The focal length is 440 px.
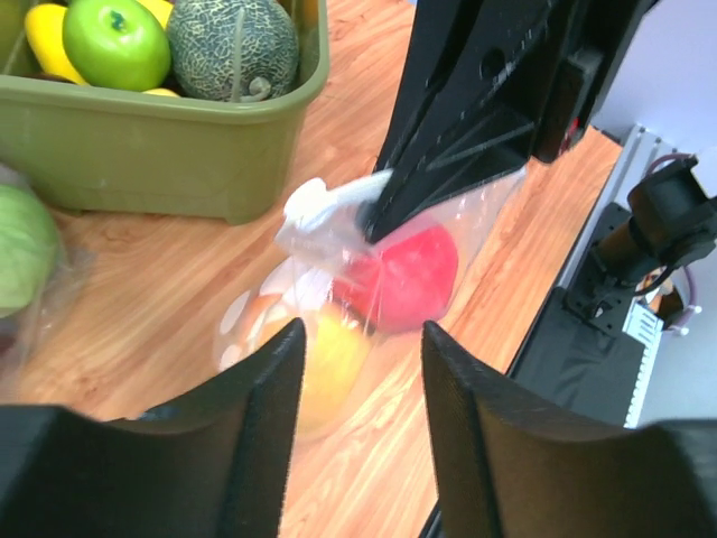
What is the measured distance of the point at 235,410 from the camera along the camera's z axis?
74 millimetres

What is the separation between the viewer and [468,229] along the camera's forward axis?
0.21 meters

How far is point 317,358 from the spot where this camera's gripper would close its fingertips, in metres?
0.07

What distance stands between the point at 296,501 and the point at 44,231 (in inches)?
10.62

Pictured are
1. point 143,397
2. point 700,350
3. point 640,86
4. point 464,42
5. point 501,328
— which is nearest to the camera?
point 464,42

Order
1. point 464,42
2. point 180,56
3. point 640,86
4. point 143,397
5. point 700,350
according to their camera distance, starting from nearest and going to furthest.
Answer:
point 464,42 < point 143,397 < point 180,56 < point 700,350 < point 640,86

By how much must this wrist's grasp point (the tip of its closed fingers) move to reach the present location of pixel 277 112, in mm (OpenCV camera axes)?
(-57, -126, 139)

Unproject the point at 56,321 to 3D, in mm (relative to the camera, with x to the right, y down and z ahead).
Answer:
(-243, 38, 339)

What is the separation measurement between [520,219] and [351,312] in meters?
0.39

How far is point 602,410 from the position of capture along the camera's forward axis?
42.8cm

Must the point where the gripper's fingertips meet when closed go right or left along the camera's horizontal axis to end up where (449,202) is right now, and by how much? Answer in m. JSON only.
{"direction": "right", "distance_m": 0.038}

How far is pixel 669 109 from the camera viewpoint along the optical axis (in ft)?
2.16

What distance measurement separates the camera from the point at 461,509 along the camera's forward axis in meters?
0.09

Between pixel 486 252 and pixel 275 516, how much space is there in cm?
42.8

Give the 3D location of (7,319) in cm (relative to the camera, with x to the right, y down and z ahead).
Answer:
(-25.1, 3.3, 30.2)

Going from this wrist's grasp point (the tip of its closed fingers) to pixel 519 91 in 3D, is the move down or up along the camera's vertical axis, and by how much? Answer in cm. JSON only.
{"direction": "up", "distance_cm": 8.9}

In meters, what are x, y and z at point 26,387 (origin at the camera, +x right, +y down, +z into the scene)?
(-0.253, 0.086, 0.321)

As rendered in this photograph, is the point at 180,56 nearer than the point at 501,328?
Yes

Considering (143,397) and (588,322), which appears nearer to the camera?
(143,397)

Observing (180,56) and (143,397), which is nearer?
(143,397)

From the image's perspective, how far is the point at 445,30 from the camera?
0.14 metres

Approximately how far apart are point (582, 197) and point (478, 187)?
459 millimetres

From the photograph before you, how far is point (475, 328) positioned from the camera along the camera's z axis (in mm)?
443

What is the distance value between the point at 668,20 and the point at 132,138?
0.69 meters

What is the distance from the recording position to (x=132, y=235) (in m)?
0.40

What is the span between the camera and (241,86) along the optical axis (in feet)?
1.29

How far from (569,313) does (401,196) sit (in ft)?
1.25
